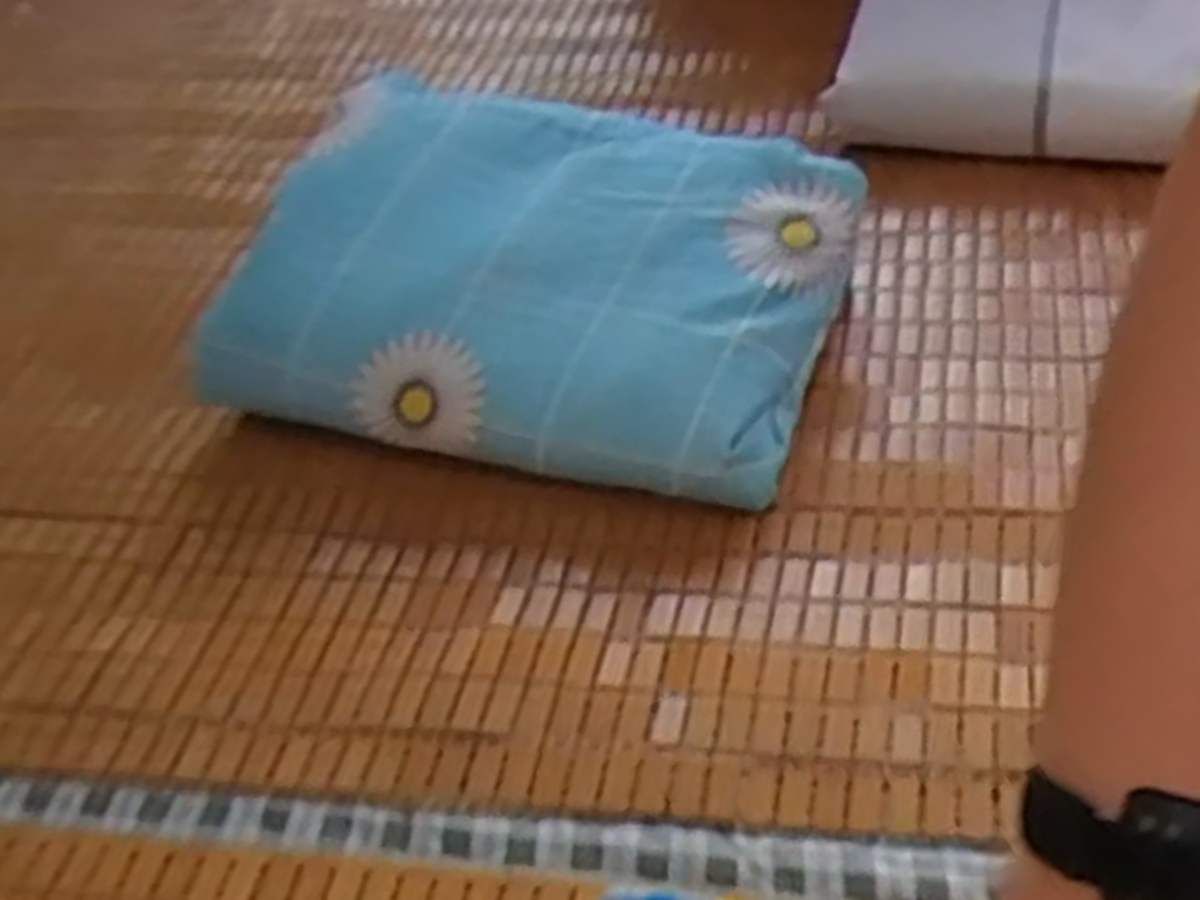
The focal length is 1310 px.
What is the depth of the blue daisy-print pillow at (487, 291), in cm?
77.0
